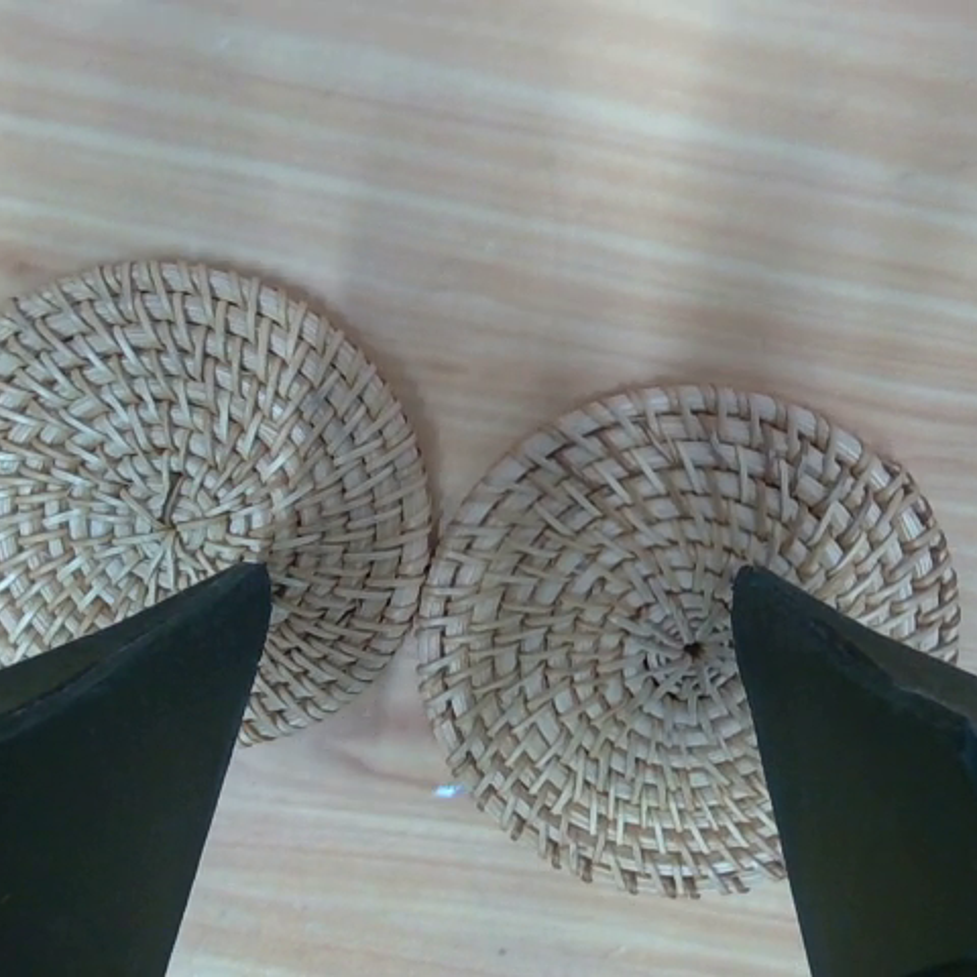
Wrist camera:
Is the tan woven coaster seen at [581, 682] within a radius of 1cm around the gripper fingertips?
Nope.
